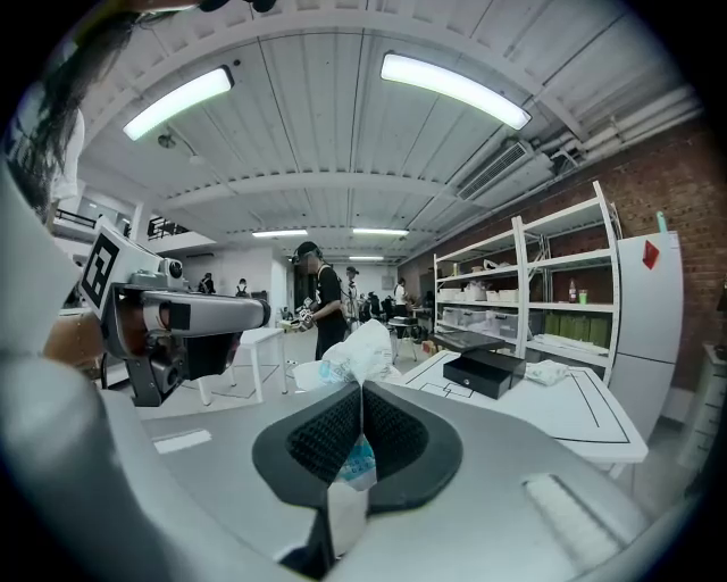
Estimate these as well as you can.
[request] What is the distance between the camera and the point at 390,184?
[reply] 8 feet
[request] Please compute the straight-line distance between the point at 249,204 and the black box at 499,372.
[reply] 13 feet
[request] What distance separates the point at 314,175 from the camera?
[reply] 7 feet
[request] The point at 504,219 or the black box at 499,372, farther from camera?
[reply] the point at 504,219
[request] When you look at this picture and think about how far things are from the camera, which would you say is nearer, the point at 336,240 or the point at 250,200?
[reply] the point at 250,200
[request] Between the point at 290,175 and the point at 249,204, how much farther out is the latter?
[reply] 2 feet
